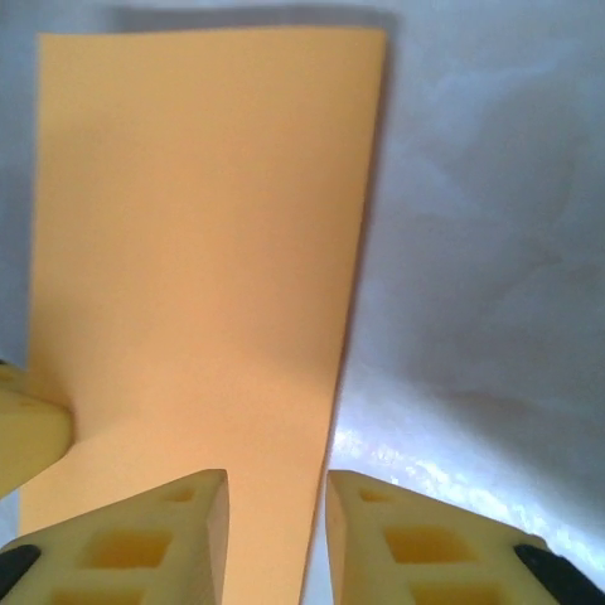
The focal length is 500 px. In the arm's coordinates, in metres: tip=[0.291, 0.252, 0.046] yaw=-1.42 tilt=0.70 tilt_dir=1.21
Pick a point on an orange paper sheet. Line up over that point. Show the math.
Orange paper sheet: at (206, 154)
Going straight down, the gripper lands at: (364, 435)
Gap right in the picture ≈ -0.041 m
Gap up in the picture ≈ 0.070 m
Picture right, in the arm's axes = (cos(yaw), sin(yaw)) = (cos(-1.42), sin(-1.42)) = (0.150, -0.989)
Picture up, in the arm's axes = (-sin(yaw), cos(yaw)) = (0.989, 0.150)
Move = gap right * picture right + gap up * picture up = -0.041 * (0.150, -0.989) + 0.070 * (0.989, 0.150) = (0.063, 0.051) m
Goal = tip + move = (0.291, 0.252) + (0.063, 0.051) = (0.354, 0.303) m
Length of the move = sqrt(0.063^2 + 0.051^2) = 0.081 m
Lined up already (within 0.02 m)? 0.081 >= 0.02, so no
